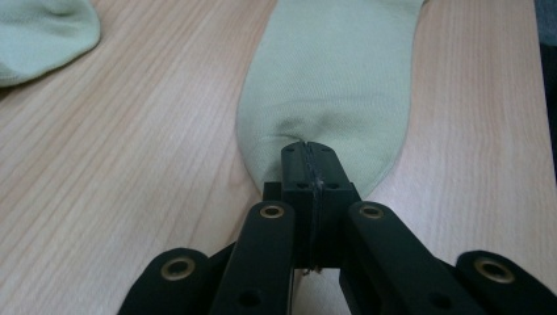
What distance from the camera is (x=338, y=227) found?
0.077 meters

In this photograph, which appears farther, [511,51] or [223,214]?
[511,51]

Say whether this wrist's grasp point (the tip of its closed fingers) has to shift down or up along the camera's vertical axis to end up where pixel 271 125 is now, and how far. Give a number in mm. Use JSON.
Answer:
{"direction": "up", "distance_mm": 19}

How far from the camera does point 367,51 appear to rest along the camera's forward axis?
0.145m

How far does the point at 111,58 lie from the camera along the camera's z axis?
0.468 feet

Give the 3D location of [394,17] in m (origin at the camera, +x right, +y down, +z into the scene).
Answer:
(0.065, -0.079, 0.160)

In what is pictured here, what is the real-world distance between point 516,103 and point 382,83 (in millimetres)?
66

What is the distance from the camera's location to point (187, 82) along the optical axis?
0.449 ft

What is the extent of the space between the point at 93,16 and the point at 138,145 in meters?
0.082

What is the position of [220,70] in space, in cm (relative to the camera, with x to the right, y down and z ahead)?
(-2.9, -4.3, 14.1)

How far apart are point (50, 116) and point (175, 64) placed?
59 mm

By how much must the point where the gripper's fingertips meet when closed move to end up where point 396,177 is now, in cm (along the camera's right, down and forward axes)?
(3.8, 0.1, 0.3)

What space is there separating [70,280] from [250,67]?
4.41 inches

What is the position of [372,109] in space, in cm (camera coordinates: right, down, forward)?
(3.8, -2.0, 11.6)

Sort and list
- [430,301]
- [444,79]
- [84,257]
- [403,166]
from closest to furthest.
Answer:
[430,301] → [84,257] → [403,166] → [444,79]

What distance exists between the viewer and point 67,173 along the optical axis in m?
0.113

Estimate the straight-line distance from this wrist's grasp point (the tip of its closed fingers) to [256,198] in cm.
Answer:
2.1

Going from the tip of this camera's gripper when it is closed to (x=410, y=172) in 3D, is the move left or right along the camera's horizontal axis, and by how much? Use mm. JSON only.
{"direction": "right", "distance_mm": 45}

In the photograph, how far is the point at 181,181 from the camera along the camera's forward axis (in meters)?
0.113

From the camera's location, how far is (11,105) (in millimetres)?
127

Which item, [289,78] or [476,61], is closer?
[289,78]

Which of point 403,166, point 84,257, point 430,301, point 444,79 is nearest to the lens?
point 430,301

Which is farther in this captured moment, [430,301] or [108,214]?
[108,214]

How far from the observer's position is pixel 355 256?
0.068m

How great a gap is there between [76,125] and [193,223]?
71 millimetres

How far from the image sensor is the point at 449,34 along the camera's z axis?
0.159 m

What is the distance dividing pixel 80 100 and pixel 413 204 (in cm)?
15.1
